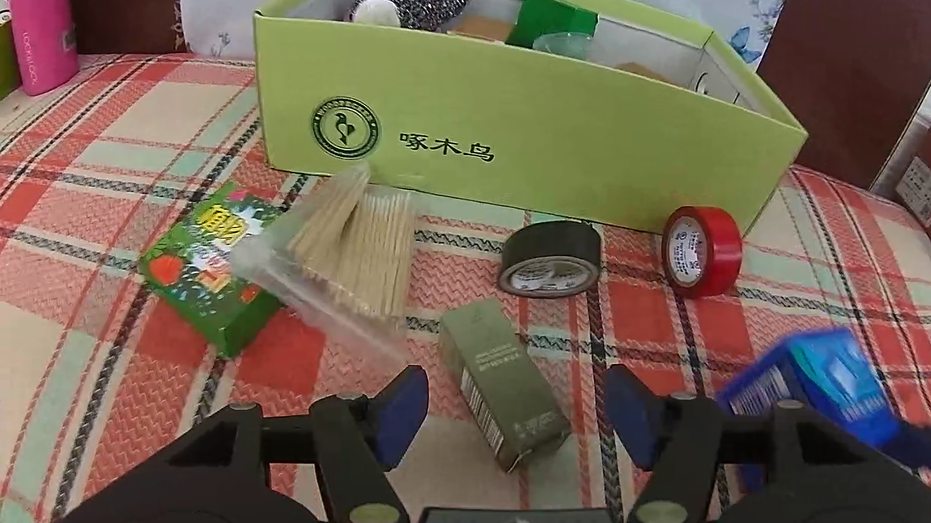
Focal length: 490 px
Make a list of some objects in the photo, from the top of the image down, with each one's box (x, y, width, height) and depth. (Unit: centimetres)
brown box: [448, 14, 66, 28]; 27.0 cm
dark green small box: [139, 182, 143, 176]; 16.4 cm
red tape roll: [662, 207, 81, 90]; 22.2 cm
black tape roll: [499, 221, 102, 77]; 20.4 cm
dark green small box: [440, 299, 131, 173]; 15.5 cm

